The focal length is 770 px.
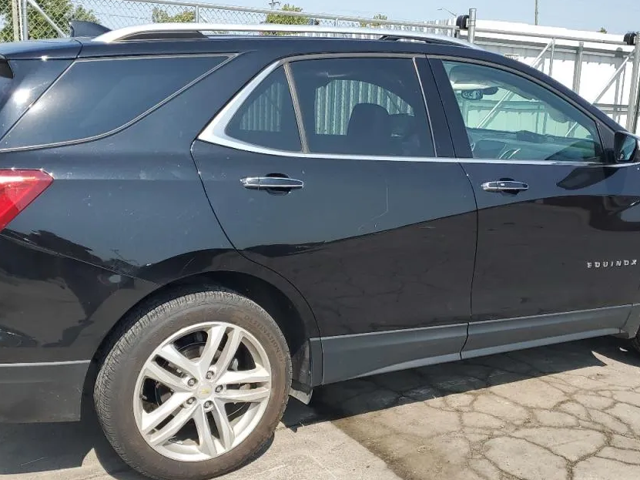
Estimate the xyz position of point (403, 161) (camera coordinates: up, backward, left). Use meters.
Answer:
(0.35, -3.46, -0.38)

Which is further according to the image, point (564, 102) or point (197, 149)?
point (564, 102)

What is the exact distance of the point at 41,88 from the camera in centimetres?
291

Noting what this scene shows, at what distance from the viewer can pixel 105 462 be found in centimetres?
334

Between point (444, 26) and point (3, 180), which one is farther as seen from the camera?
point (444, 26)

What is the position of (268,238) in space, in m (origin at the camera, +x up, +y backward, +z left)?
(0.01, -3.09, 0.21)

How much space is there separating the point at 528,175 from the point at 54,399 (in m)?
2.38

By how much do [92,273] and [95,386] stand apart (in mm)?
479

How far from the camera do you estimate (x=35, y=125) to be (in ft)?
9.40

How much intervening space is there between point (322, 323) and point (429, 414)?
940mm

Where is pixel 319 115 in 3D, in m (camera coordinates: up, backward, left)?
(0.55, -3.37, 0.00)

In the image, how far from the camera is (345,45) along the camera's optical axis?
3479 mm

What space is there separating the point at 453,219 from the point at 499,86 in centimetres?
92

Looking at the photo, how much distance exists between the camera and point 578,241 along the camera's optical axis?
3.90 m

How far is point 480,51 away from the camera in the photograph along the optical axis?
3839mm

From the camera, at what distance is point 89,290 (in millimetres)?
2811

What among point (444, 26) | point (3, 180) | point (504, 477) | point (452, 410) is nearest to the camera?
point (3, 180)

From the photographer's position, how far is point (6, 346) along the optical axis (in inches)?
109

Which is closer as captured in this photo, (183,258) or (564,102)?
(183,258)

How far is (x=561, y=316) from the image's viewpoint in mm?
3977

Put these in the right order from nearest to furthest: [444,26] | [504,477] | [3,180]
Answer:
[3,180]
[504,477]
[444,26]

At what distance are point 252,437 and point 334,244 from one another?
2.88ft

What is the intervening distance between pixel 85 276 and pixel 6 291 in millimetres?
270
